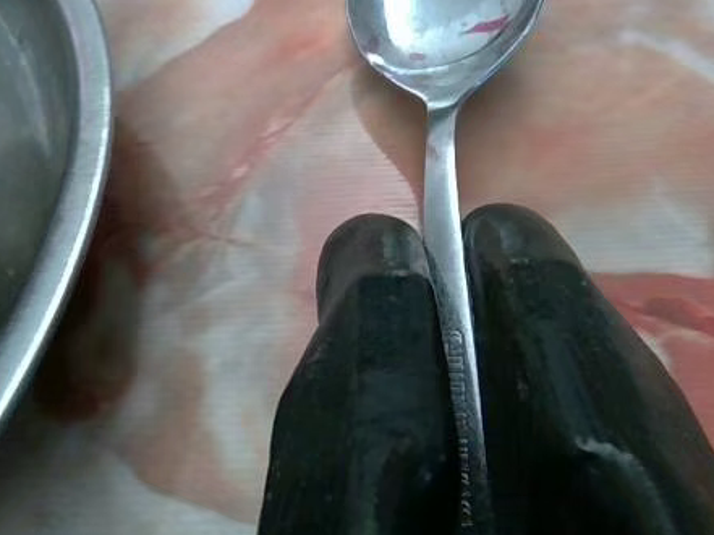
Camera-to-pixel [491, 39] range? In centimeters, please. 11.5
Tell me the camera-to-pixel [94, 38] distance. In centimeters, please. 10.0
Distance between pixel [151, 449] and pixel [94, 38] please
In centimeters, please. 6.4
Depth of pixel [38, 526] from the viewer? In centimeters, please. 9.2
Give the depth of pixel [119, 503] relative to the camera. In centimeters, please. 9.3
